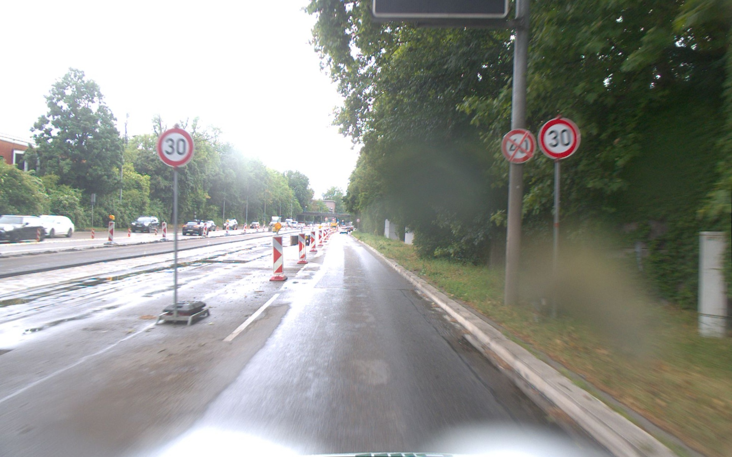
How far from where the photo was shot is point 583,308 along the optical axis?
10483mm

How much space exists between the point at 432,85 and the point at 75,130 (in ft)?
161

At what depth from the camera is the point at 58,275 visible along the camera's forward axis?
1761cm

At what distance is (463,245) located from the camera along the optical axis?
23708mm

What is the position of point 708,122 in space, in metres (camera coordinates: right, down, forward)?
(6.09, -1.77, 11.14)

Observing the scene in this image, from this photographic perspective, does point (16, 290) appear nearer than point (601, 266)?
No

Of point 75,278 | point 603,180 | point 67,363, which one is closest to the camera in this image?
point 67,363

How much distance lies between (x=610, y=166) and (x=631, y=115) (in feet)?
3.37

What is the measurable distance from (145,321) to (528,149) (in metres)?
6.94

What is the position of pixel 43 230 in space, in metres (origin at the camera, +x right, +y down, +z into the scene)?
(-18.00, 0.29, 33.72)

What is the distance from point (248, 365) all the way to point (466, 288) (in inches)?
303

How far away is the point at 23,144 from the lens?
66536mm

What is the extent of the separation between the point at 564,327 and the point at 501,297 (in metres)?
3.65

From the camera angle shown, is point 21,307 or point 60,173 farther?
point 60,173

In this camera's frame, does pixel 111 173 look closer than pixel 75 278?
No

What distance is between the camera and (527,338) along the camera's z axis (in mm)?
8072

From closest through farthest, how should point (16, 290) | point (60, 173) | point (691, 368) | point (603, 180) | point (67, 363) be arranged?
point (691, 368) < point (67, 363) < point (603, 180) < point (16, 290) < point (60, 173)

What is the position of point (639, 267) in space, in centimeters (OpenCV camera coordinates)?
(530, 80, 1219)

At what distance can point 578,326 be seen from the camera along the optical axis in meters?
8.40

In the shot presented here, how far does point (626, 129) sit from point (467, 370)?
23.8ft

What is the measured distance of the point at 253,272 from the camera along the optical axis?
19995 mm

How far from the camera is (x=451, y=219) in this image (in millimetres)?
19986

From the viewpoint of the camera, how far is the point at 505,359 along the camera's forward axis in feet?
24.5
